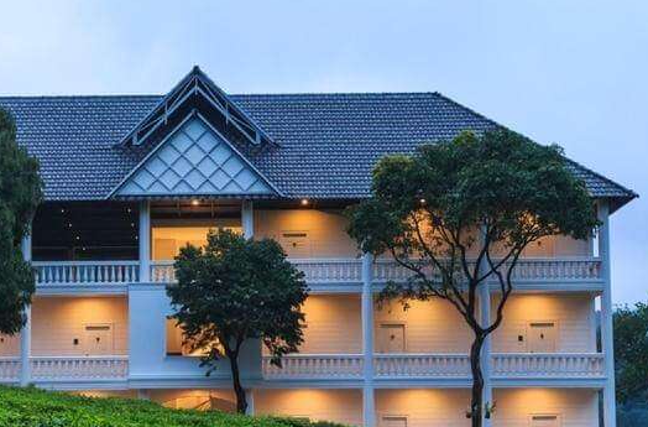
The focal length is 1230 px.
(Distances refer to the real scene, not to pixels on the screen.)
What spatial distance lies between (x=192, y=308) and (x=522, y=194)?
1018cm

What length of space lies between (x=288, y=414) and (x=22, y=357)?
8691mm

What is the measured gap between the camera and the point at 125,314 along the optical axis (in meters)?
41.0

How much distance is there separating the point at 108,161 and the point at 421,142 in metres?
10.7

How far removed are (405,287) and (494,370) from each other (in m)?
3.92

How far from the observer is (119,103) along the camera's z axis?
45351 millimetres

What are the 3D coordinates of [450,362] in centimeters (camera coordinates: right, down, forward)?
(401, 470, 3972)

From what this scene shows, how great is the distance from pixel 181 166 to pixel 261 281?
16.7 feet

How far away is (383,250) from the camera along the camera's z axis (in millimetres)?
38190

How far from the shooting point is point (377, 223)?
123 ft

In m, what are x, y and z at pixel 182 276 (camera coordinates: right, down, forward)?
(-4.24, 1.89, 36.76)

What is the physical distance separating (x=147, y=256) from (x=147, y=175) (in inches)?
107

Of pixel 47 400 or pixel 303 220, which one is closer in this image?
pixel 47 400

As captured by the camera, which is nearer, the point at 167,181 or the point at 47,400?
the point at 47,400

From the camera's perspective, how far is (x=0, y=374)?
38.1 m

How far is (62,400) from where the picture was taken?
2367 cm

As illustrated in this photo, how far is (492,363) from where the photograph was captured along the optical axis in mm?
39836

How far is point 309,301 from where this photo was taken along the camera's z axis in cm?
4137

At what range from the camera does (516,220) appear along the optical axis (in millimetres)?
36397

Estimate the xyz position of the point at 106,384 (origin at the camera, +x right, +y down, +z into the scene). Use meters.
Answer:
(-6.86, 5.39, 38.85)
